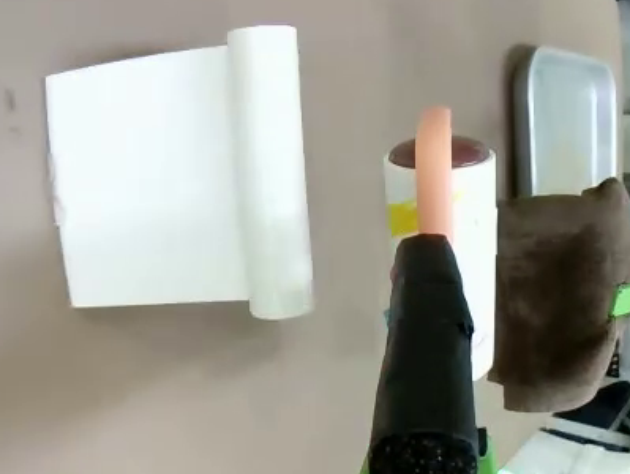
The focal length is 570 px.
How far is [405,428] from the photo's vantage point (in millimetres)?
98

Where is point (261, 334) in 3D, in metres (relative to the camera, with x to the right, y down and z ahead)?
(-0.032, 0.056, 0.328)

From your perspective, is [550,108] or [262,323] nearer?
[262,323]

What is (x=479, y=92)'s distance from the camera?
48.2cm

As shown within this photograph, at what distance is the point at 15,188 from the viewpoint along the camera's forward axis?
0.728 ft

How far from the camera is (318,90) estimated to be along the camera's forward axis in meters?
0.345

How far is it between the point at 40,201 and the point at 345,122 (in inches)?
7.91

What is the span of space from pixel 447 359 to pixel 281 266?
10.8 cm

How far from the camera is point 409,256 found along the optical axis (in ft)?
0.527

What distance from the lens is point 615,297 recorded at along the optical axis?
35.3 cm

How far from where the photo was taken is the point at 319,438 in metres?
0.369

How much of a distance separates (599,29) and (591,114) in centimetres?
14.0

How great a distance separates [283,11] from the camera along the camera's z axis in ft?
1.047

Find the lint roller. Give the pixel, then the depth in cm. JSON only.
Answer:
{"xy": [438, 240], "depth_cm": 17.1}

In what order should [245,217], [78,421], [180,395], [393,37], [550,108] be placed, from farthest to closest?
[550,108] → [393,37] → [180,395] → [78,421] → [245,217]

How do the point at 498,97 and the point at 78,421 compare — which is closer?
the point at 78,421

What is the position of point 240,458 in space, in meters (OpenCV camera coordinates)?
(-0.046, 0.130, 0.322)

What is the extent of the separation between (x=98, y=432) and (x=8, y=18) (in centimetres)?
19.3
